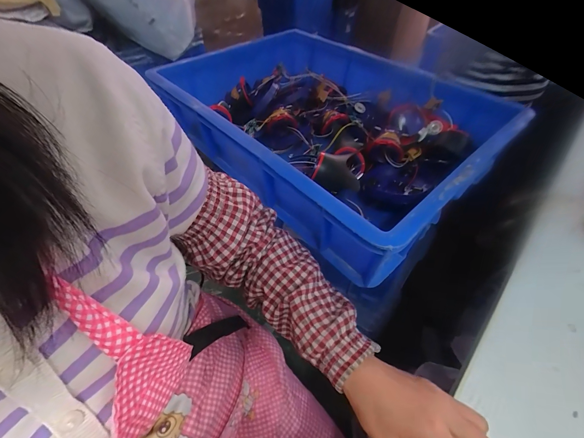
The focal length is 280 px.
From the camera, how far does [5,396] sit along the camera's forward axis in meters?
0.149

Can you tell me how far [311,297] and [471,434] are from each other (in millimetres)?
172

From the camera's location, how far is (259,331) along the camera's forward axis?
0.471 metres

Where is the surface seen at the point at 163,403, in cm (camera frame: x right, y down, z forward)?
(-11.0, 15.8, 23.6)

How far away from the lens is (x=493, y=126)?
1.688 feet

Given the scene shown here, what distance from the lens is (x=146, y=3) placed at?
88.3 centimetres

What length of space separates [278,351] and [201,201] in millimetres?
309

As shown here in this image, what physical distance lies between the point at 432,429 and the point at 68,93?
34.1 centimetres

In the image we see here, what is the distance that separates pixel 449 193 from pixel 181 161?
1.001 ft

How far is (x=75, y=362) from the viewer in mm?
173

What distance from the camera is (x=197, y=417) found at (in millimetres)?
308

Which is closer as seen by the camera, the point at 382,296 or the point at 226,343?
the point at 226,343

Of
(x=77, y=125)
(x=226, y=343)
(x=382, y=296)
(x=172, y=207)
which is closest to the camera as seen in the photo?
(x=77, y=125)

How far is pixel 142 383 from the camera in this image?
0.691ft

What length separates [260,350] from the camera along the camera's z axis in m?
0.454

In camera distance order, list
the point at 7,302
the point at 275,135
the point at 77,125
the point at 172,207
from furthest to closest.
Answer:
the point at 275,135, the point at 172,207, the point at 77,125, the point at 7,302

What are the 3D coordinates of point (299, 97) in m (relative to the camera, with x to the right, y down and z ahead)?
(0.018, -0.271, 0.617)

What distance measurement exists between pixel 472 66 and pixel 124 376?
0.840 metres

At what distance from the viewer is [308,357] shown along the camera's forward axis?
0.279m

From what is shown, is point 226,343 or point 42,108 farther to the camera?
point 226,343

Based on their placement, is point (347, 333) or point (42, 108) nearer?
point (42, 108)

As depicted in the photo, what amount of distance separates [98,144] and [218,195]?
12.7 cm

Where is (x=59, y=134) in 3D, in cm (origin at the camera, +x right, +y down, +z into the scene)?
(-13.6, -4.9, 16.2)
